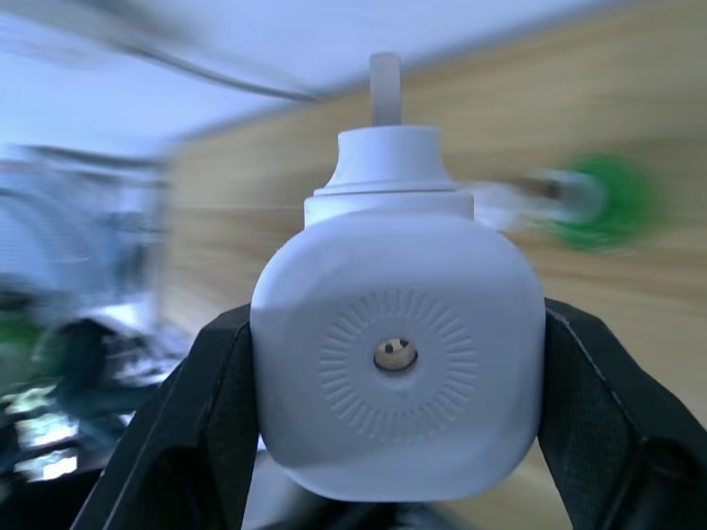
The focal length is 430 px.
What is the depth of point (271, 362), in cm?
7.9
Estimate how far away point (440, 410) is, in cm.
8.1
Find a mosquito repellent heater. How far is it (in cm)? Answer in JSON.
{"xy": [398, 353], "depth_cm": 8.3}
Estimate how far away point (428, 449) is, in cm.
8.3
